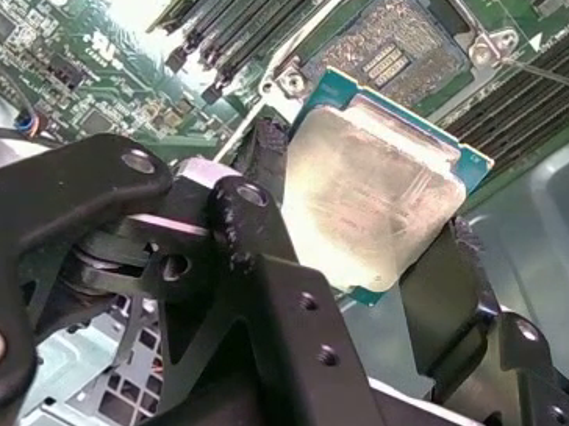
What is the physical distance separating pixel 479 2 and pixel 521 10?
0.019m

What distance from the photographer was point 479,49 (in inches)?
10.68

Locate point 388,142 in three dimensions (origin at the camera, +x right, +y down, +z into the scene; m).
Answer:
(0.023, -0.015, 0.136)

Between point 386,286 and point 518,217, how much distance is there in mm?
161

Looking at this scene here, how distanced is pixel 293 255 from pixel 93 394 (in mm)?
250

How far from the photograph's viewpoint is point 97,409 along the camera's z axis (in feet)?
1.022

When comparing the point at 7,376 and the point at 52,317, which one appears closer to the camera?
the point at 7,376

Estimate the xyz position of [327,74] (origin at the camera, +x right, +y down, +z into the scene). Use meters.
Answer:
(0.009, -0.030, 0.133)

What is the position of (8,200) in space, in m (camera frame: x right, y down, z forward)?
(-0.036, -0.002, 0.082)

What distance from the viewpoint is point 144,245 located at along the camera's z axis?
0.342 ft

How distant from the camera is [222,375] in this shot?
0.306 ft

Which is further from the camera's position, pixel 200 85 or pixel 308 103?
pixel 200 85

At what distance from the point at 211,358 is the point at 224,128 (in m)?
0.221

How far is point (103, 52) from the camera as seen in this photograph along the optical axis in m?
0.287

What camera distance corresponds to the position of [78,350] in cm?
27.7

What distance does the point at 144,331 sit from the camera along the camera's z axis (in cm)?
36.8

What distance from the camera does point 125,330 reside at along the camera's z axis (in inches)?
11.24

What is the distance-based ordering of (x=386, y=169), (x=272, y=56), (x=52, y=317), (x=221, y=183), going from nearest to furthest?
(x=52, y=317)
(x=221, y=183)
(x=386, y=169)
(x=272, y=56)

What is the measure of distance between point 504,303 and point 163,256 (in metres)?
0.197

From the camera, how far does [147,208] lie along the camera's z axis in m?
0.104

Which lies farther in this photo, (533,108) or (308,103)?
(533,108)

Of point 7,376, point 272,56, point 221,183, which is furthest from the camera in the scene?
point 272,56

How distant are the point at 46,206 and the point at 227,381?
0.034m
